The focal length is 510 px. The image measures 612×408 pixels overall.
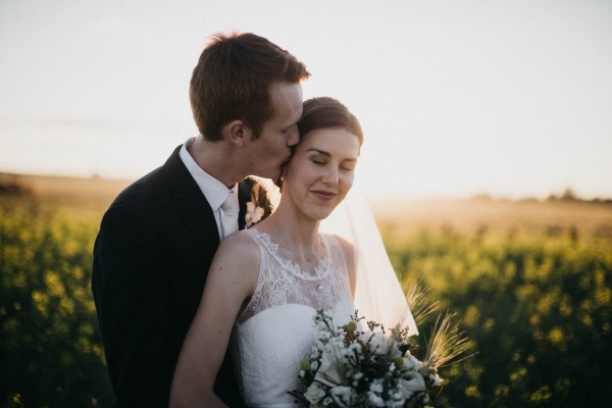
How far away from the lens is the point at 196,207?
277cm

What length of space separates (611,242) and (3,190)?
908 inches

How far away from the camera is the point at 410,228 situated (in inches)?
605

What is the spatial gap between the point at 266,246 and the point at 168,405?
97cm

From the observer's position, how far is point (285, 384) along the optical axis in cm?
271

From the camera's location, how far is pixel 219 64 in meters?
2.96

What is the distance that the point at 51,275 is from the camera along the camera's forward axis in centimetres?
861

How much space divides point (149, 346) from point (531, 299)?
8379 mm

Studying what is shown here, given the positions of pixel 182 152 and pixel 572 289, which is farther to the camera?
pixel 572 289

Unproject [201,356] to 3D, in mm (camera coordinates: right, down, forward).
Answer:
(-514, 750, 2500)

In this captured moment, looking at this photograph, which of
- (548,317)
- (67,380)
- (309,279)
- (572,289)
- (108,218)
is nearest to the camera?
(108,218)

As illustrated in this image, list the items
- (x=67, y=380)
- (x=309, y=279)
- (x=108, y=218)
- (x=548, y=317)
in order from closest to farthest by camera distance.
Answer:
(x=108, y=218)
(x=309, y=279)
(x=67, y=380)
(x=548, y=317)

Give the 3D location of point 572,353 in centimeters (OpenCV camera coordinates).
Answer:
(375, 210, 715)

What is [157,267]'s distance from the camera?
254cm

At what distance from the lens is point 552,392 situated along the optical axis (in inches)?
232

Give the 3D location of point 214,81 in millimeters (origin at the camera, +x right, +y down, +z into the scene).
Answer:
(-532, -716, 2963)

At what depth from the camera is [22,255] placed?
997 cm

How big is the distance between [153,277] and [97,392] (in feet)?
10.7

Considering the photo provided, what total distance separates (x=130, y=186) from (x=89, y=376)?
3.55 m

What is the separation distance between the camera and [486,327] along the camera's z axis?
24.5ft

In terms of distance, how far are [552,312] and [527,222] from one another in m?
17.2

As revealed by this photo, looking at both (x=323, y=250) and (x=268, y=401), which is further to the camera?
(x=323, y=250)

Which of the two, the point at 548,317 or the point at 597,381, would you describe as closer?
the point at 597,381
